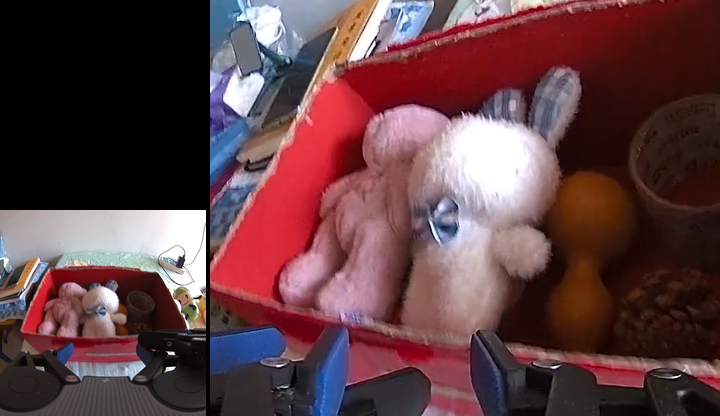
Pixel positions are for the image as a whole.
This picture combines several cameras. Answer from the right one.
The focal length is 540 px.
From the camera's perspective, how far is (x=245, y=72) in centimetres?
81.6

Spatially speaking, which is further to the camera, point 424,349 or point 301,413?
point 424,349

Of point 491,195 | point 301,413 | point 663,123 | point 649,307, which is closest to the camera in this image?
point 301,413

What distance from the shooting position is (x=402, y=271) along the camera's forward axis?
12.03 inches

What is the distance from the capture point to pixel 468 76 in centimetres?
34.1

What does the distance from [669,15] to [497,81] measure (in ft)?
0.399

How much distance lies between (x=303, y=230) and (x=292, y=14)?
2.335ft

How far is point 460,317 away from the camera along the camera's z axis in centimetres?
25.0

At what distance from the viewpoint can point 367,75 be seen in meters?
0.371

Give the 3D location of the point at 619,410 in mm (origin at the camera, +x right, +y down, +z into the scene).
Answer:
(28, 35, 88)

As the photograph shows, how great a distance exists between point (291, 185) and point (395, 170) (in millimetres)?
76

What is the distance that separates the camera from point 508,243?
25.7 centimetres

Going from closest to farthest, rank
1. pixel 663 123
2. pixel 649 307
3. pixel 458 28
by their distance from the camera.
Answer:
pixel 649 307, pixel 663 123, pixel 458 28

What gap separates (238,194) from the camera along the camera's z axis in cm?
66.0

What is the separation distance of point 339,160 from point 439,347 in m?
0.222

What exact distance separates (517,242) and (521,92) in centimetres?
11.7

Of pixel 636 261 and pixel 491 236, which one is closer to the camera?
pixel 491 236

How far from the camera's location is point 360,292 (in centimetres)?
29.6

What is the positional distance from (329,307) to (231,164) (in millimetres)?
512

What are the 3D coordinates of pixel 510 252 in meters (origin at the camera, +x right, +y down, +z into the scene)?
(0.021, 0.021, 0.255)

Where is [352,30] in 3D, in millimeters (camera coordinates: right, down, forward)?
(-143, -230, 670)

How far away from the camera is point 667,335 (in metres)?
0.225

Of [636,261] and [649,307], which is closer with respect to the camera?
[649,307]
